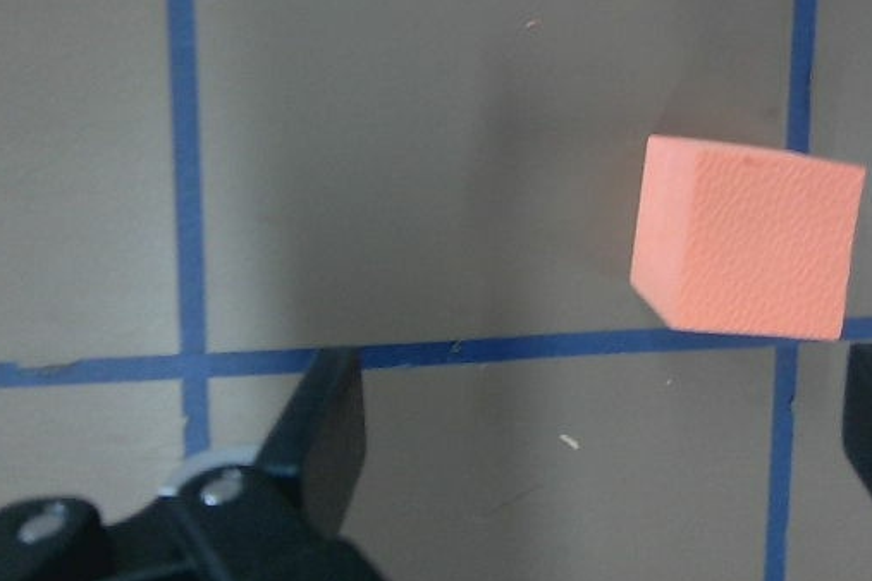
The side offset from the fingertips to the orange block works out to 5.3 centimetres to the right.
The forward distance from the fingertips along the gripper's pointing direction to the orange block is 11.2 centimetres.
